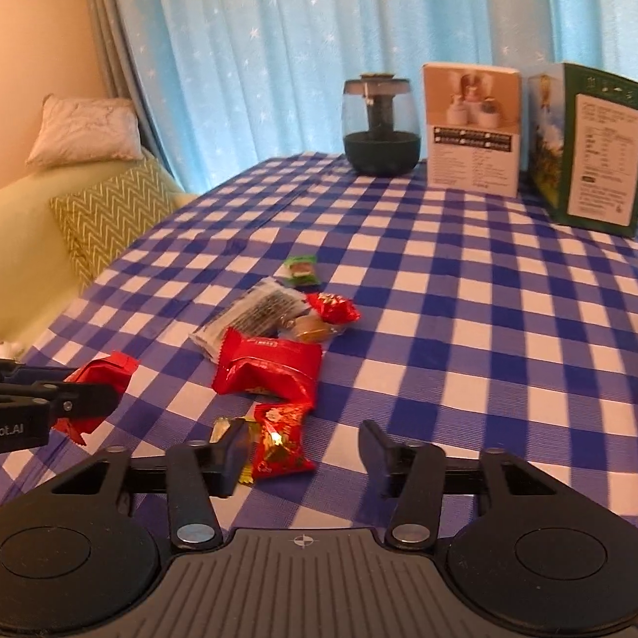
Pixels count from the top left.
If someone slid the green box near 588,143 over to the small red candy near 334,308, would it travel up or down in the frame?
Down.
Down or up in the picture: which way must the green box near 588,143 go to end up at the red packet near 114,371?
Down.
To reach the green box near 588,143, which way would the red packet near 114,371 need to slide across the image, right or left?
Right.
Horizontal direction for moving the small red candy near 334,308 to the green box near 588,143? (left/right)
Right.
With respect to the camera, is the green box near 588,143 moved farther or closer when it's brought to the red packet near 114,371?
Closer.
Would the small red candy near 334,308 be too wide for fingers opened to 42 mm?
No.
